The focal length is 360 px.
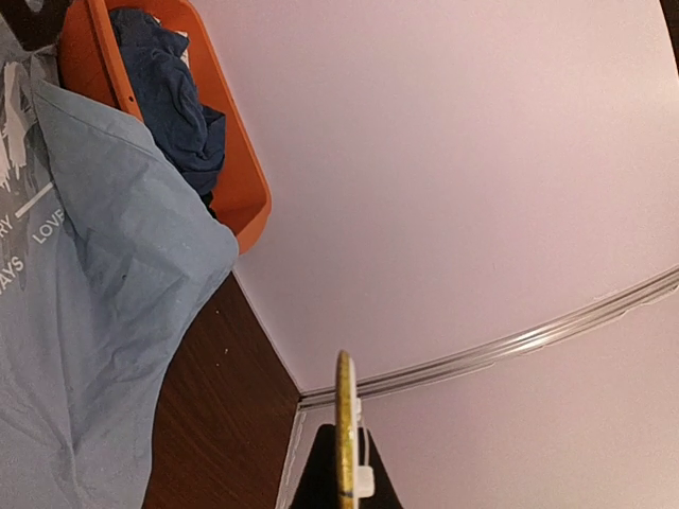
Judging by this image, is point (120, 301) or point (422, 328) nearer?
point (120, 301)

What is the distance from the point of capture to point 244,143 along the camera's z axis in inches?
20.91

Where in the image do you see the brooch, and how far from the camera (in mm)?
[345, 424], 73 mm

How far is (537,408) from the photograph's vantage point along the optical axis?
514 millimetres

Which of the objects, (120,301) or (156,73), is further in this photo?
(156,73)

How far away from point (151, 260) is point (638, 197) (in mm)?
804

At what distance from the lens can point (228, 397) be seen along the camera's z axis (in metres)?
0.459

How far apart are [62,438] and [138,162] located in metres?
0.237

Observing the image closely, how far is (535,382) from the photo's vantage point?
56.9 centimetres

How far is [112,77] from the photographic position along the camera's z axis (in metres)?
0.250

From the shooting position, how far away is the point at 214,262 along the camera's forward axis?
33.8 centimetres

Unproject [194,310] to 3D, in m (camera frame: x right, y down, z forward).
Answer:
(-0.148, 0.057, 0.332)

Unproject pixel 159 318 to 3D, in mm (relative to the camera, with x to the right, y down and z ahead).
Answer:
(-168, 61, 295)

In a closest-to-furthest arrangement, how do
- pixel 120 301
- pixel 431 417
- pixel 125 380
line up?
pixel 125 380
pixel 120 301
pixel 431 417

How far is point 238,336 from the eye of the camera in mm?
544

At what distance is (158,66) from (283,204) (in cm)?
29.9

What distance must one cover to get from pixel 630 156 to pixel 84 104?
81.7 cm

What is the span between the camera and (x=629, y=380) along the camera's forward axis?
1.518ft
